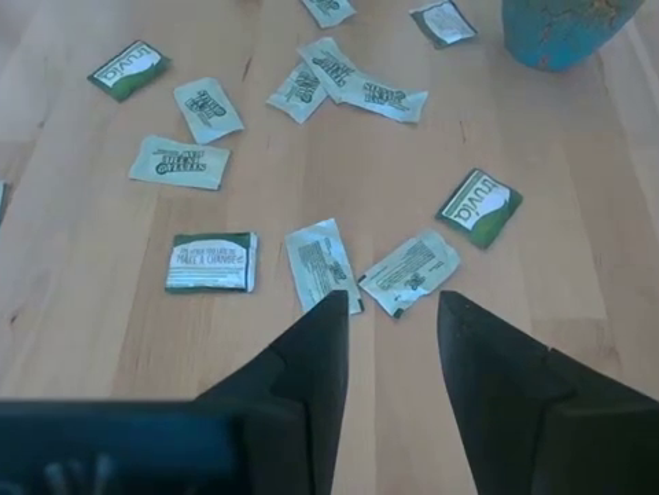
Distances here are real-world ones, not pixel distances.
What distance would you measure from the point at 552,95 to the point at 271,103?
8.65 inches

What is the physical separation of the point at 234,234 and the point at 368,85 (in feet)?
0.519

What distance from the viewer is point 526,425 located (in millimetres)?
62

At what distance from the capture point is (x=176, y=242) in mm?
283

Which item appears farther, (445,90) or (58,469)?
(445,90)

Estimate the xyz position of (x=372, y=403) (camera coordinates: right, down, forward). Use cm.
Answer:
(2.3, 8.4, 23.8)

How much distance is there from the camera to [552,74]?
0.351 m

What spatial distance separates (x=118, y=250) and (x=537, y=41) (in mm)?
327

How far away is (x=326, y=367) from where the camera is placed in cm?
6.8

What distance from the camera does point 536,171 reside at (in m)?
0.308

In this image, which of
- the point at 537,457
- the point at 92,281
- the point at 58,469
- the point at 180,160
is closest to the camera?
the point at 58,469

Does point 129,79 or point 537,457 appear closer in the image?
point 537,457

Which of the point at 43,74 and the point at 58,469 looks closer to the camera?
the point at 58,469

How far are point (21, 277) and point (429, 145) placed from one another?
275mm

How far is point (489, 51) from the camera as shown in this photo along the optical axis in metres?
0.363

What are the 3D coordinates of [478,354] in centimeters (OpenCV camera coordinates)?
(2.7, 1.9, 7.8)

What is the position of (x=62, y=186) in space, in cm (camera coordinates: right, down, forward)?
(-17.7, -4.1, 30.2)

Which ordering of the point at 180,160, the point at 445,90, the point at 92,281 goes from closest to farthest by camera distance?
the point at 92,281, the point at 180,160, the point at 445,90

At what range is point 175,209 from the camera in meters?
0.294

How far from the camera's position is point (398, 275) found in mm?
270

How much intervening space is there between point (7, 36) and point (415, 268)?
0.376m

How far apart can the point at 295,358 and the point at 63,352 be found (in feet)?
0.770

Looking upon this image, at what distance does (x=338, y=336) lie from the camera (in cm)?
8.1
